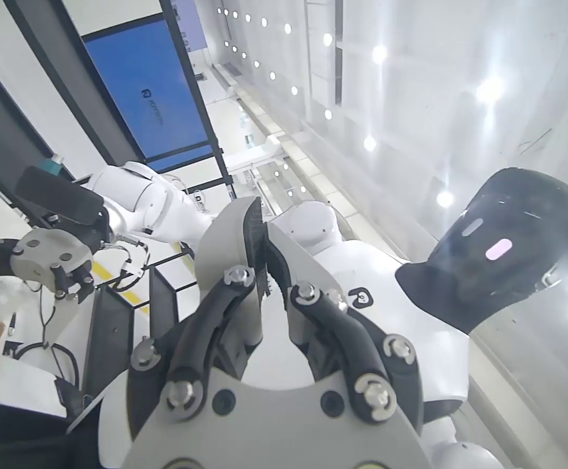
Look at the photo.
What distance separates point x=80, y=356 from the camera? Measure in metres. Leave out the unit.
=> 1.31
closer to camera: point x=327, y=69 or point x=57, y=138?
=> point x=57, y=138
Find the distance between point x=237, y=314 and the camera. Measure in metres. Leave out the unit.
=> 0.09
Tell me the distance from the viewpoint to point x=346, y=191. Measure in metres. Leave out the unit.
=> 5.35
At what distance from the camera does point x=339, y=120 appear? Measure in metres. Leave out the unit.
=> 4.80
Looking at this photo, what's the depth of point x=306, y=20? Measure in metres. Leave out the unit.
=> 4.10
